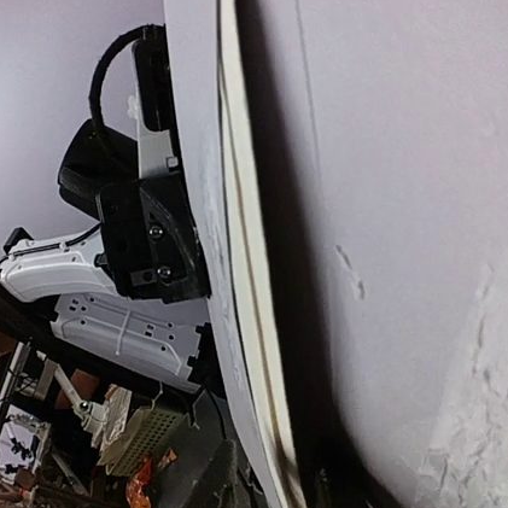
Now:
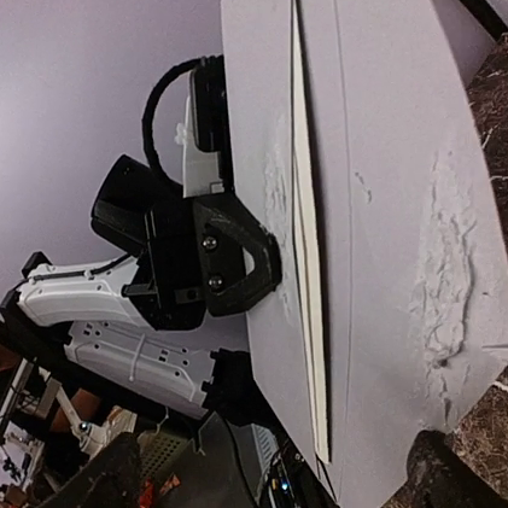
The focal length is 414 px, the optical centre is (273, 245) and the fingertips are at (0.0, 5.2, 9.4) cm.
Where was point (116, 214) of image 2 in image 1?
[80, 183]
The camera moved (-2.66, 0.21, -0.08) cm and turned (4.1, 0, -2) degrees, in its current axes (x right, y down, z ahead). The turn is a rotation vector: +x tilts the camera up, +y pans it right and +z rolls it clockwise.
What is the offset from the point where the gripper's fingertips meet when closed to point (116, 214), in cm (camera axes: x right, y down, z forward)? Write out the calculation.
Match in image 1: (80, 183)
Lens distortion: too large to triangulate
Depth ≈ 29.0 cm
Right of the camera ≈ -11.6 cm
Down from the camera ≈ -2.3 cm
Offset = (right, down, depth) − fingertips = (-11.6, -2.3, 29.0) − (0.0, 5.2, 9.4) = (-11.6, -7.5, 19.6) cm
Is that point where the fingertips would close? no
